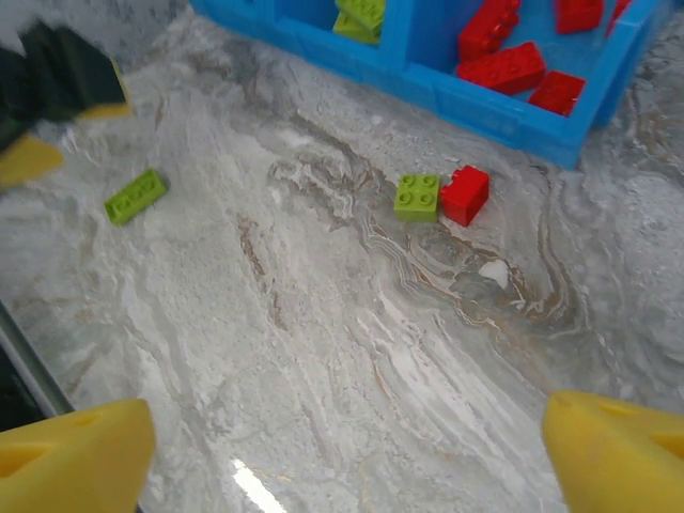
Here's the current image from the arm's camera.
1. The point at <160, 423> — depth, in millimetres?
327 millimetres
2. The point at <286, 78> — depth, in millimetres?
440 millimetres
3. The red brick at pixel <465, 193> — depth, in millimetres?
293 millimetres
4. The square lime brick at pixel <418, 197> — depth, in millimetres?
316 millimetres
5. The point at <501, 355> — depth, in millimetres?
275 millimetres
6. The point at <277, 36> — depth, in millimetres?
406 millimetres
